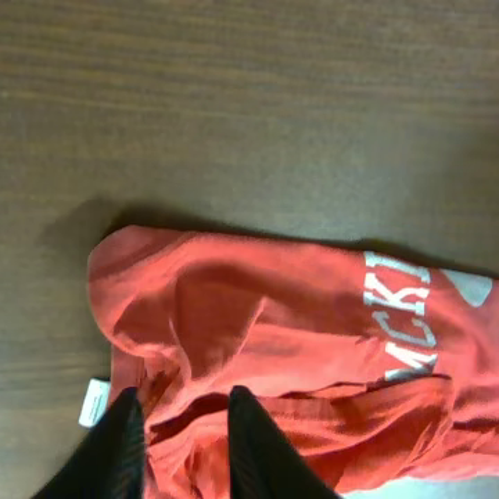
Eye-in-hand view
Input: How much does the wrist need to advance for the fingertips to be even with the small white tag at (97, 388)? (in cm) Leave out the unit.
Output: 13.7
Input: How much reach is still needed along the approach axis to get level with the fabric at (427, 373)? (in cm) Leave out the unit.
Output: 15.1
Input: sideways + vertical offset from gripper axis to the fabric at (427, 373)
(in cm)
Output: 15.1 right and 12.4 down
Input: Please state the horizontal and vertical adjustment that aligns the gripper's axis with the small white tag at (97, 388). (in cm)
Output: 5.6 left and 12.3 down
